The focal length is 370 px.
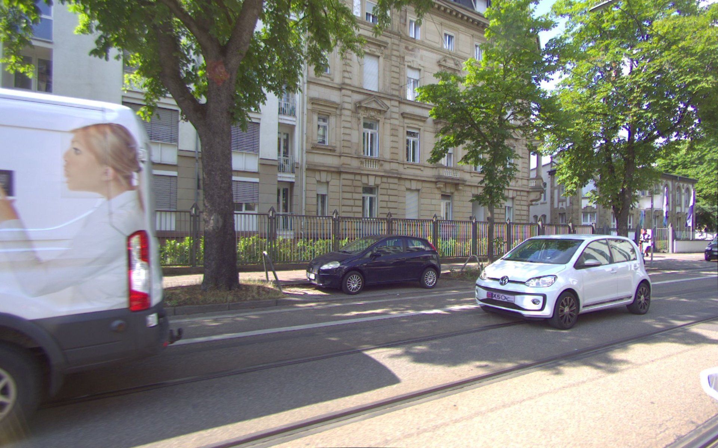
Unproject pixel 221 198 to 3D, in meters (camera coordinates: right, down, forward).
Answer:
(-3.10, -0.60, 8.11)

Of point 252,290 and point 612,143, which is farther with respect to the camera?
point 612,143

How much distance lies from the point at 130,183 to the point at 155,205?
241 mm

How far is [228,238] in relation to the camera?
8305 mm

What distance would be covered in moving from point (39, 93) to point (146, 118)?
0.69m

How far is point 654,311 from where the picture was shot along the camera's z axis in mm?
7106

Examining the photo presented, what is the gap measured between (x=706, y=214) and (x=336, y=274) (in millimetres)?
61129

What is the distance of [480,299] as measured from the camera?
6.37 m

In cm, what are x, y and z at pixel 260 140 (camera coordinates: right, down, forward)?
(-518, -422, 1885)

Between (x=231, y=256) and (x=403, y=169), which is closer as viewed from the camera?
(x=231, y=256)

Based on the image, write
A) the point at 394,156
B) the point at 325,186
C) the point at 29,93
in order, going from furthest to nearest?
the point at 394,156 → the point at 325,186 → the point at 29,93

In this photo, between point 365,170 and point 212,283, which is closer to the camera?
point 212,283

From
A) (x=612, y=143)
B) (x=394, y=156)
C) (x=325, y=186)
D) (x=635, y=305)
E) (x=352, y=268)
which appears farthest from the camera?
(x=394, y=156)

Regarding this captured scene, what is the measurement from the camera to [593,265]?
6.35 m

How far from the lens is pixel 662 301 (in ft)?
26.8

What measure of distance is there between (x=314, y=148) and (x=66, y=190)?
1810 cm

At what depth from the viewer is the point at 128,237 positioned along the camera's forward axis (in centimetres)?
292

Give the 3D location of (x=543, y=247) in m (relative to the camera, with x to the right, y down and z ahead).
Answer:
(3.90, 0.42, 7.89)

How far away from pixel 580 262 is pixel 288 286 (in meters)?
6.69

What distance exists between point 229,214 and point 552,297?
6.66 meters

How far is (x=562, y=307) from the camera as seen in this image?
5.87 meters

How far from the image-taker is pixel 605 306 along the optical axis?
7.38 meters

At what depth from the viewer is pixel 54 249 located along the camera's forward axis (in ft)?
8.82
